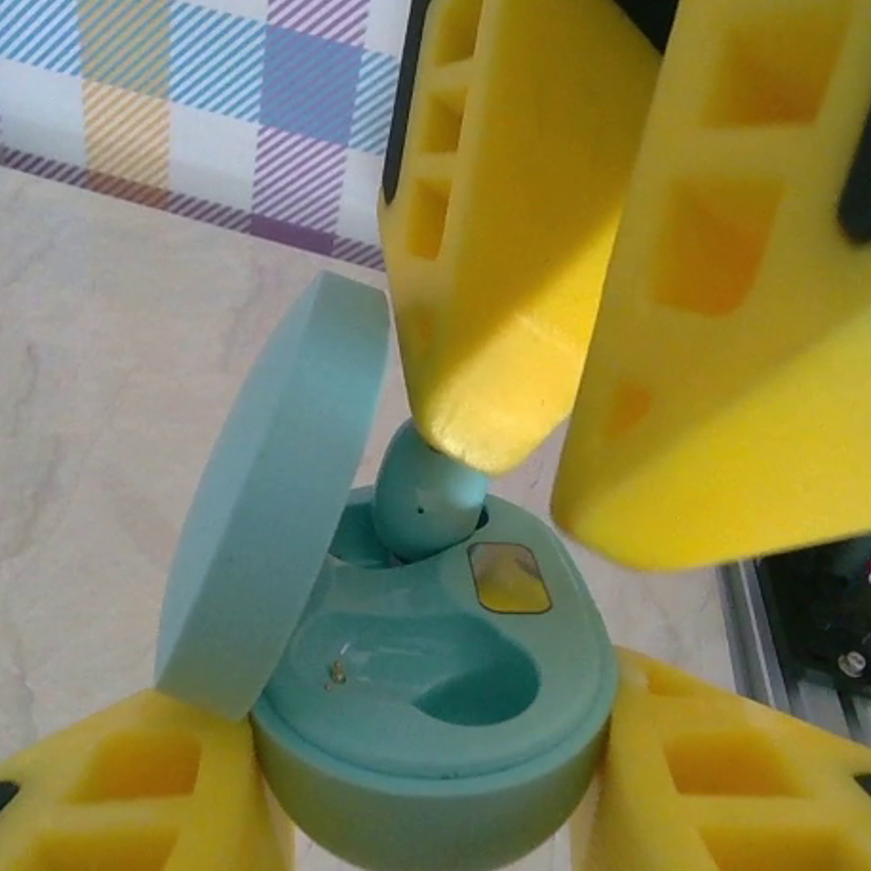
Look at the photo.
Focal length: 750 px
- Suppose the pale blue earbud seen at (426,508) stays put and the lid gets nudged toward it. Seen from the camera, does the lid slide right or left?
a: right b: left
- a: right
- With only leftward moves allowed in the camera's view, which of the pale blue earbud seen at (426,508) or the lid should be moved to close the gap between them?
a: the lid b: the pale blue earbud
- b: the pale blue earbud
- Is `depth(the pale blue earbud seen at (426,508)) - depth(the lid)` negative or positive?
a: negative b: positive
- b: positive
